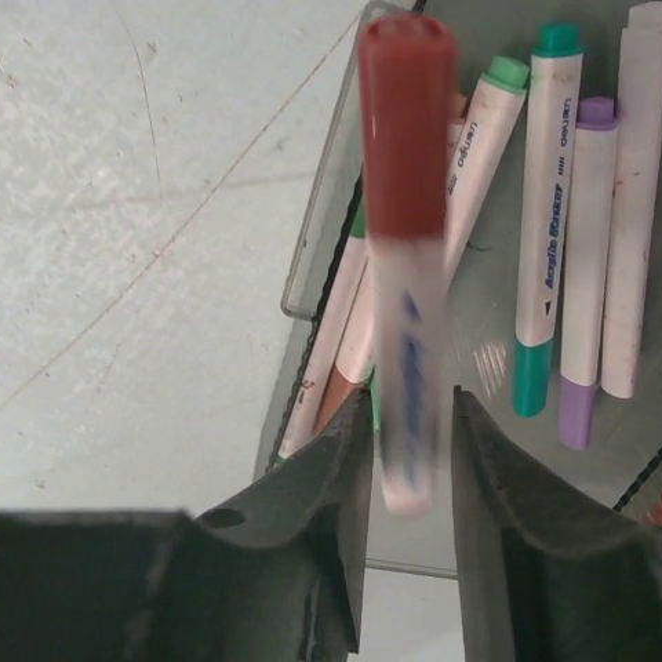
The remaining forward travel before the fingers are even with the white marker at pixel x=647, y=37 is 7cm.
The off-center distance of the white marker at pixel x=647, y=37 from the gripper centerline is 6cm to the right.
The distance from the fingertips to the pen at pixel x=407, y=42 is 9cm.
